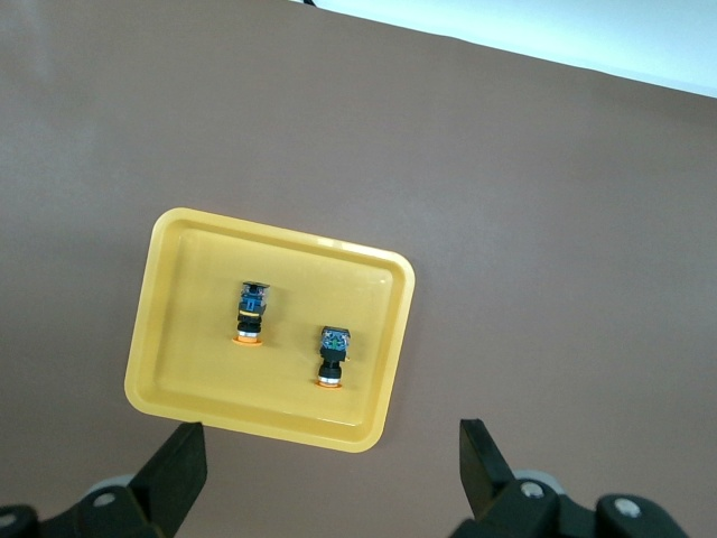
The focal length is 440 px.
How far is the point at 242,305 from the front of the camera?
53.1 cm

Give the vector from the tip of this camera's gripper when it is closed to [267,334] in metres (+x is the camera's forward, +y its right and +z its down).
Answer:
(0.408, -0.113, 0.024)

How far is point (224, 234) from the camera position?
562mm

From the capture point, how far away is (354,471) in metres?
0.584

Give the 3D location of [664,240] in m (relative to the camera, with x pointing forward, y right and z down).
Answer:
(0.585, 0.413, -0.041)

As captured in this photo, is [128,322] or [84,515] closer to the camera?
[84,515]

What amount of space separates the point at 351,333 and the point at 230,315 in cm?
16.1

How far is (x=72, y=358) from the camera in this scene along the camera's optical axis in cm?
56.4

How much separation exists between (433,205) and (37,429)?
0.600 meters

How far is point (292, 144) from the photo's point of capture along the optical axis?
0.562 m

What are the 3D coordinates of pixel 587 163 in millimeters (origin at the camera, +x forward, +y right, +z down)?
(576, 303, -144)

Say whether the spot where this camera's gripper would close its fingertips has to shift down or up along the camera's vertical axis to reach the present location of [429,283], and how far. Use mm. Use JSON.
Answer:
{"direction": "up", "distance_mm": 44}

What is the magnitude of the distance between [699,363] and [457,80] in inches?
20.13

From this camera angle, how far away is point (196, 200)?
0.561 m

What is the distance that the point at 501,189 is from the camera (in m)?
0.574

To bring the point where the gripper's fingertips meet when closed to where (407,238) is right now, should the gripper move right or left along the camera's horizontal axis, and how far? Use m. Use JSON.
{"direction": "right", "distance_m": 0.071}

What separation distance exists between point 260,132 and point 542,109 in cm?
37.3

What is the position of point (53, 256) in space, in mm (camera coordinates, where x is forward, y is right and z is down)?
(557, -400, -19)

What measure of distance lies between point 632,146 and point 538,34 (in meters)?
0.195

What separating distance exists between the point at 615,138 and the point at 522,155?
129mm

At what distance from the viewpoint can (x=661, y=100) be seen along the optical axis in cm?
57.6

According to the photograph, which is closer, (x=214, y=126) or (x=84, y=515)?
(x=84, y=515)

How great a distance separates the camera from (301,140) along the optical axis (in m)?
0.562

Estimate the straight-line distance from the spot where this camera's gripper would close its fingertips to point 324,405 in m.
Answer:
0.434

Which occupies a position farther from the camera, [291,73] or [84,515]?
[291,73]
